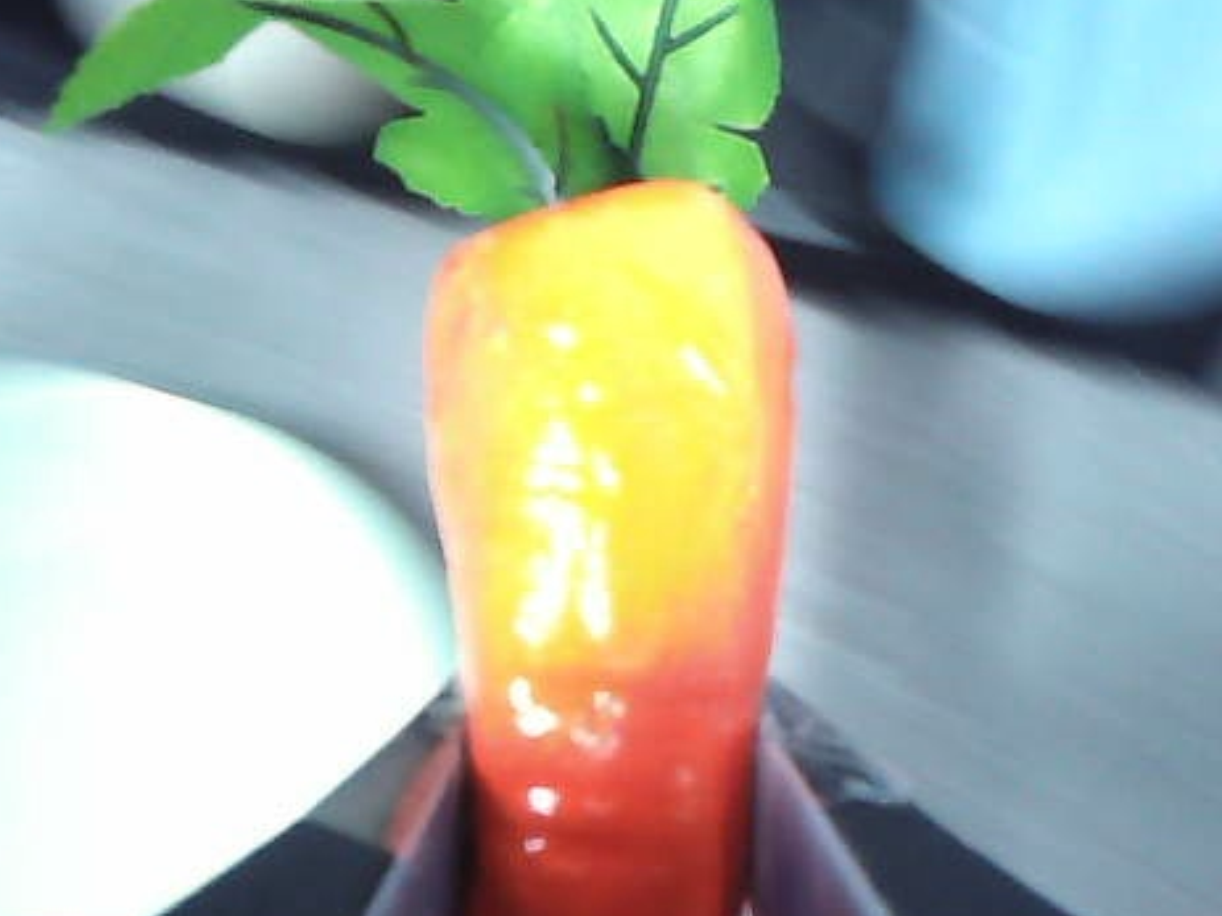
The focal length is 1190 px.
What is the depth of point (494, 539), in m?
0.109
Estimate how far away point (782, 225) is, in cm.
26.0
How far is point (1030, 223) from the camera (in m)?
0.211
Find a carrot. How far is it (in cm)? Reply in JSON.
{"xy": [605, 328], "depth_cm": 10.9}
